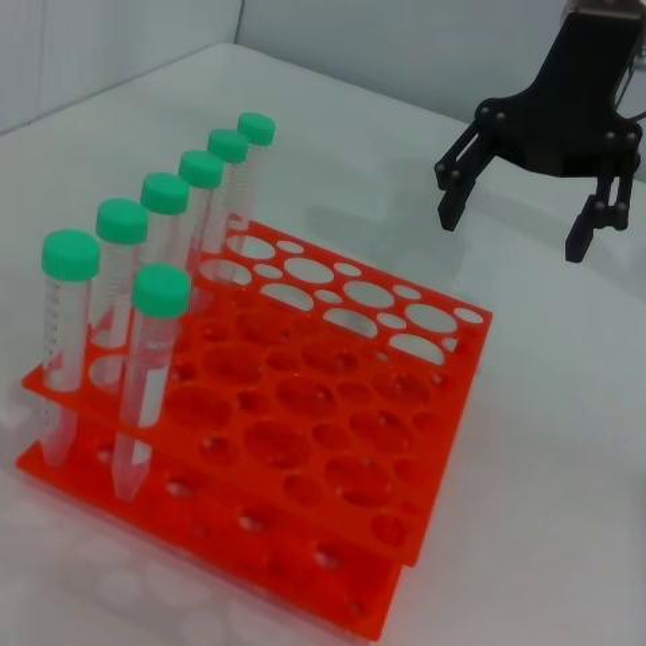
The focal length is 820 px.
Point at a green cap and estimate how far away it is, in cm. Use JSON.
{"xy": [72, 252], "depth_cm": 29.8}
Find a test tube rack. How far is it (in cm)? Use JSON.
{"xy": [302, 438], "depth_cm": 34.6}
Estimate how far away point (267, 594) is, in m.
0.34
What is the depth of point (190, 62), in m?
0.86
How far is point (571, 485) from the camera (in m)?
0.44
